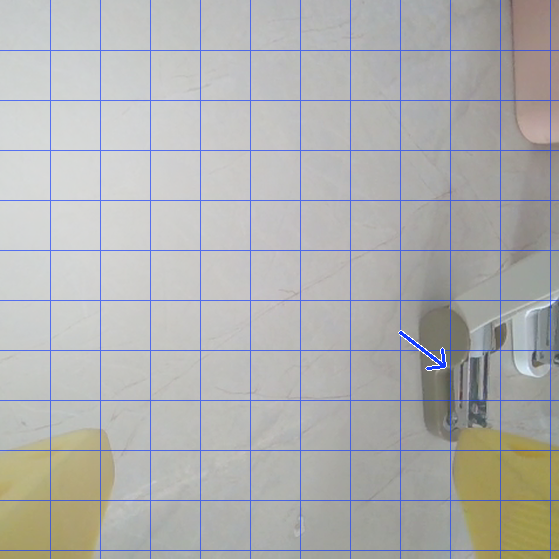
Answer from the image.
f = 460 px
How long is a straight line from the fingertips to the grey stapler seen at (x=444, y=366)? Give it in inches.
5.0 inches.
